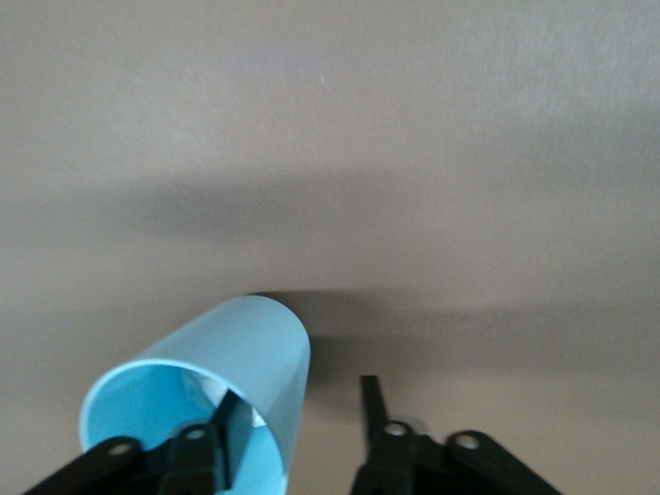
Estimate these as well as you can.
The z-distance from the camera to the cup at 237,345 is 14.8 centimeters.
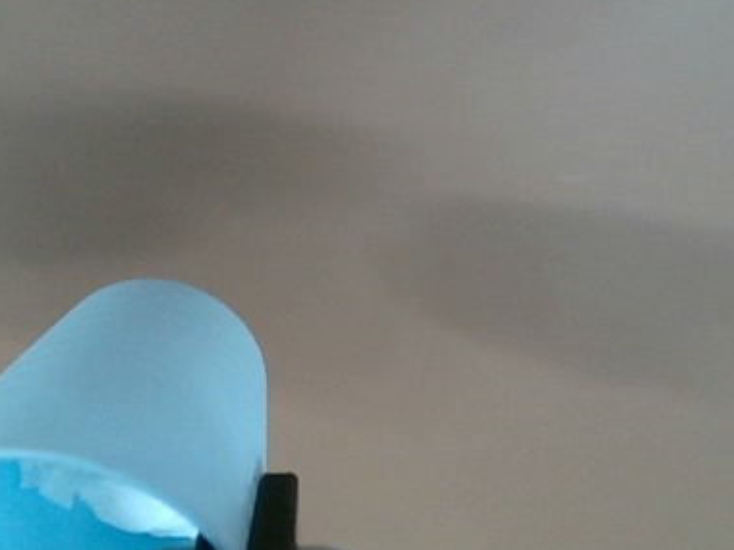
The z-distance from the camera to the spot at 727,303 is 30.1 centimeters.
